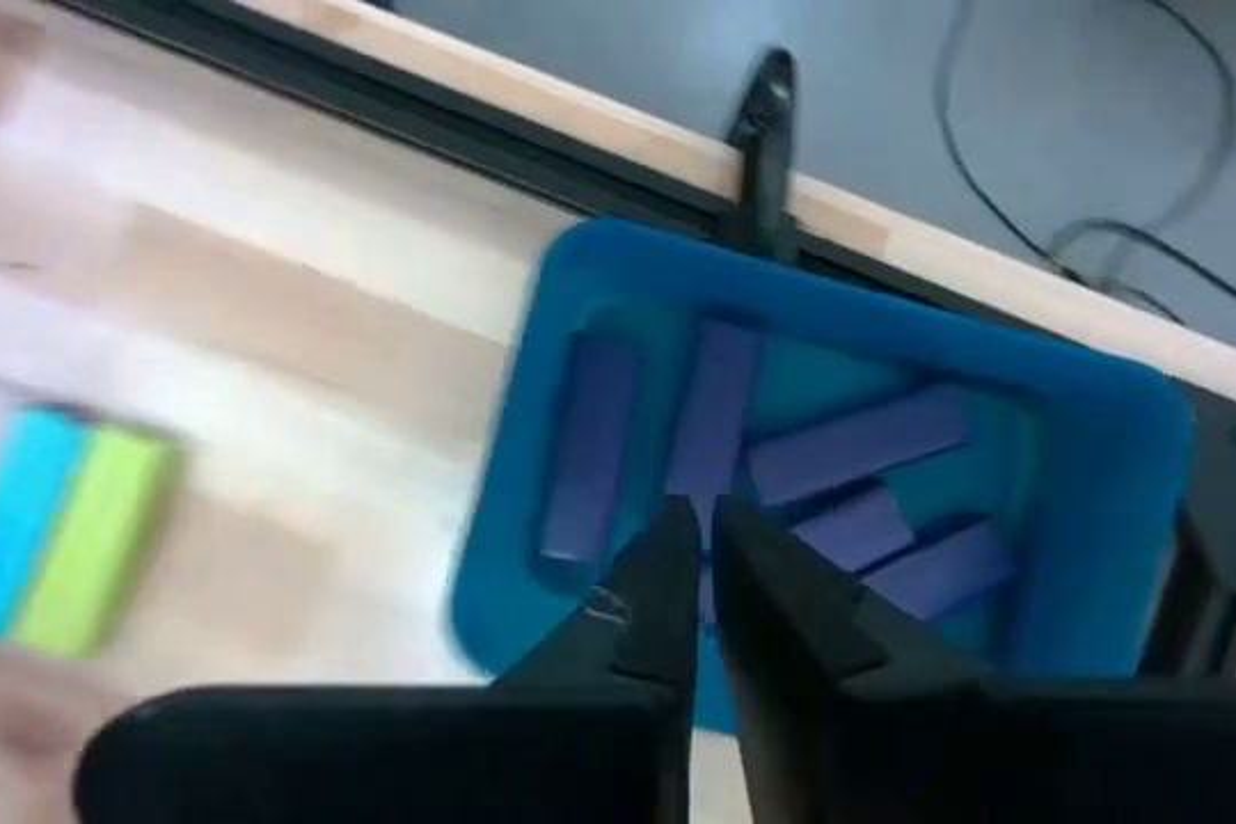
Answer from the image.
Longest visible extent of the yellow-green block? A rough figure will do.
approx. 0.07 metres
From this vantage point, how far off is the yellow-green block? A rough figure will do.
approx. 0.23 metres
